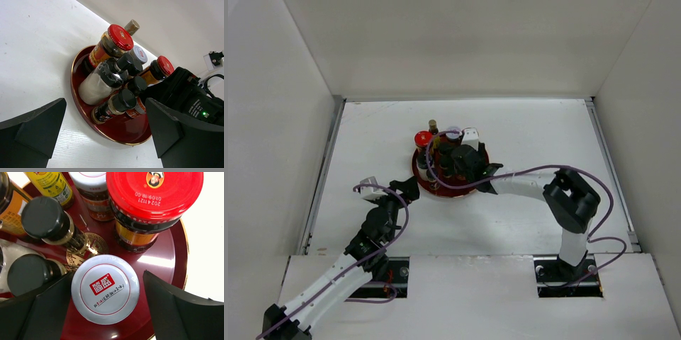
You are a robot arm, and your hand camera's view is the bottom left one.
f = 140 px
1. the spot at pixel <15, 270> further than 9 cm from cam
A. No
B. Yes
B
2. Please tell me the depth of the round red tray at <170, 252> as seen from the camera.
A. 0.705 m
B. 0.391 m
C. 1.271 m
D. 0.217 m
D
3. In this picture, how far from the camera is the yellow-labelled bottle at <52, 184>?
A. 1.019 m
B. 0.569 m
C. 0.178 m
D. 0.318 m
C
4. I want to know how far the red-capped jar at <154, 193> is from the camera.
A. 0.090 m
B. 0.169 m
A
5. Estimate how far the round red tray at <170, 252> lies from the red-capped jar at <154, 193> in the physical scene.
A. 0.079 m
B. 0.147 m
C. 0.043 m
B
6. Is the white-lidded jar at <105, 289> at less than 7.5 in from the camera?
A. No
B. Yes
B
